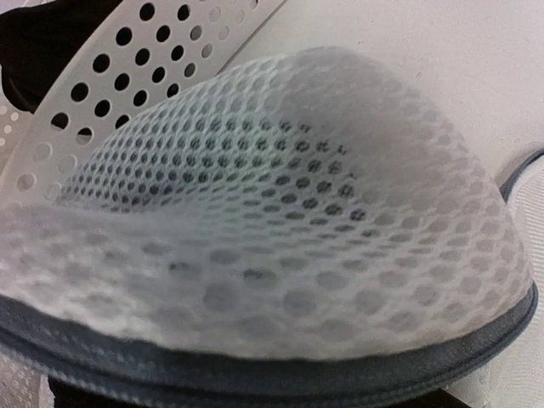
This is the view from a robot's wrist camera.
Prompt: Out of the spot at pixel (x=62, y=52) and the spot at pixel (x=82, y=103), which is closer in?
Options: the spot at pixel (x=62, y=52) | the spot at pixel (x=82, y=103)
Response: the spot at pixel (x=82, y=103)

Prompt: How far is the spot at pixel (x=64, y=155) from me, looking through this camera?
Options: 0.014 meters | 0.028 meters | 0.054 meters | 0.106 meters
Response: 0.106 meters

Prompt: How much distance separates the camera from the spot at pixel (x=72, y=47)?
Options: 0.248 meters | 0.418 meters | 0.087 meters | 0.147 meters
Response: 0.147 meters

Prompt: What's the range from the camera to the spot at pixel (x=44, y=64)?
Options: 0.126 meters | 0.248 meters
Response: 0.126 meters

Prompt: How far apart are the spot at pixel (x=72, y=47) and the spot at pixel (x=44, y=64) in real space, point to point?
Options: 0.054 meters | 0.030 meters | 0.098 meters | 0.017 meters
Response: 0.030 meters

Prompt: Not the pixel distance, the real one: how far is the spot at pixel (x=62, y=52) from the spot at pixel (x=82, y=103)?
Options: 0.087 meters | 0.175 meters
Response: 0.087 meters

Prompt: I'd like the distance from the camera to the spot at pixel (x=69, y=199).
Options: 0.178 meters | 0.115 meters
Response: 0.115 meters

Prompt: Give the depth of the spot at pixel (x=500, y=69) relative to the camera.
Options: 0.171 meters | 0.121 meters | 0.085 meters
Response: 0.121 meters

